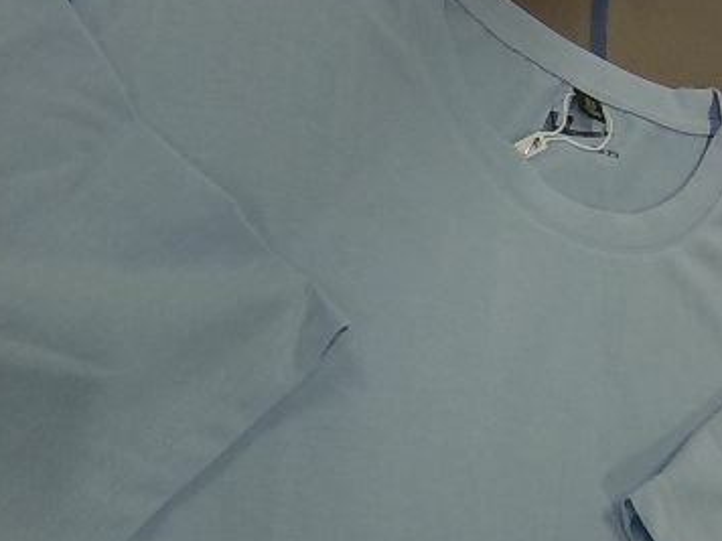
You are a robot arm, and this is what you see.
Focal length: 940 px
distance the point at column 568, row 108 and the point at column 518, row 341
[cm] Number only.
11.9
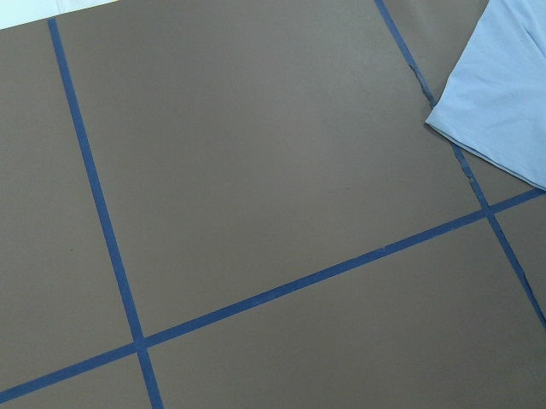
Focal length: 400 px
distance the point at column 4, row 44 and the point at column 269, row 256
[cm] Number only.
39.8
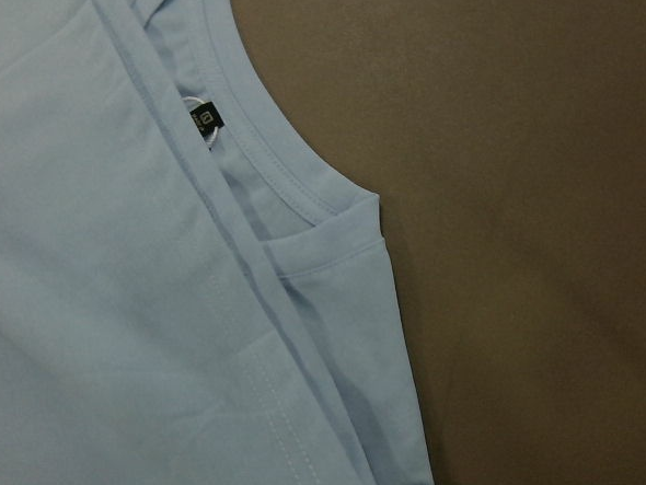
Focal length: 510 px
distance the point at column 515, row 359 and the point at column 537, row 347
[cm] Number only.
0.9
